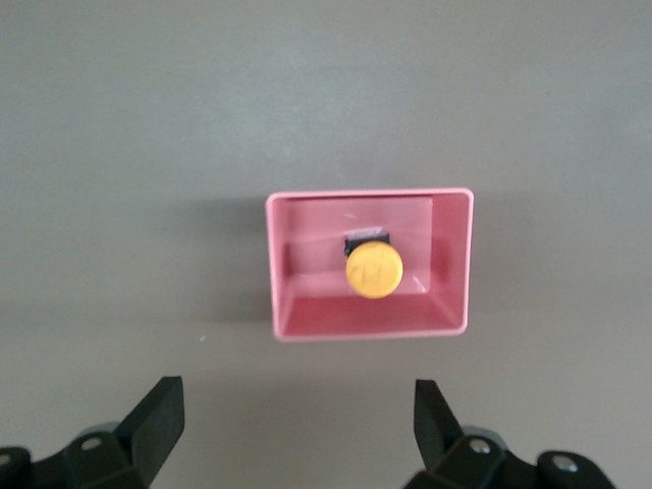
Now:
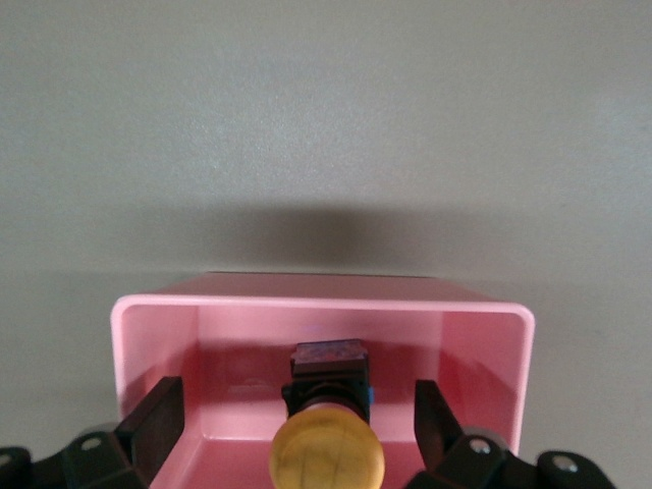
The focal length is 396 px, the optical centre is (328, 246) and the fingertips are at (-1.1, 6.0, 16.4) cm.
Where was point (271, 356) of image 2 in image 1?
[331, 244]
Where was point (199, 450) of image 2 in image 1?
[293, 302]
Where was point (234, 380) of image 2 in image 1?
[311, 260]
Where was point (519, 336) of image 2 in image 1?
[465, 207]
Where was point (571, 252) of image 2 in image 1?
[508, 171]
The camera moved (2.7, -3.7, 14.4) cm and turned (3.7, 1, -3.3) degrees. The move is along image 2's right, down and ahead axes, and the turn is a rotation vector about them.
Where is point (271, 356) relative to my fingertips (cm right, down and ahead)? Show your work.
Same point in image 1: (331, 244)
Lens distortion: small
Corrected for the turn = (331, 244) rotated by (-3.7, -1, 3.3) degrees = (323, 270)
Shift in y = 270 - 356 = -86 px
Pixels from centre = 270 - 246 = 24 px
Depth = (focal length * move down - pixels from centre * move ahead) / shift = (396 * (-3.7) - 24 * 14.4) / (-86) = (-1465.2 - 345.6) / (-86) = -1810.8 / (-86) = 21.1 cm
Right of the camera = (x - centre x) * depth / focal length = (271 - 328) * 21.1 / 396 = -3.0 cm
Down from the camera = (y - centre y) * depth / focal length = (356 - 246) * 21.1 / 396 = 5.9 cm
From the fingertips = (right, down, depth) - fingertips = (-3.0, 5.9, 21.1) - (-1.1, 6.0, 16.4) = (-1.9, -0.1, 4.7) cm
Would the fingertips close on that exact spot? no
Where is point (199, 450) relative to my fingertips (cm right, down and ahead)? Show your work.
Same point in image 1: (293, 302)
Lens distortion: small
Corrected for the turn = (293, 302) rotated by (-3.7, -1, 3.3) degrees = (282, 326)
Shift in y = 326 - 450 = -124 px
Pixels from centre = 326 - 246 = 80 px
Depth = (focal length * move down - pixels from centre * move ahead) / shift = (396 * (-3.7) - 80 * 14.4) / (-124) = (-1465.2 - 1152) / (-124) = -2617.2 / (-124) = 21.1 cm
Right of the camera: about -7.0 cm
Down from the camera: about 11.0 cm
From the fingertips = (right, down, depth) - fingertips = (-7.0, 11.0, 21.1) - (-1.1, 6.0, 16.4) = (-5.9, 5.0, 4.7) cm
Would the fingertips close on that exact spot? no
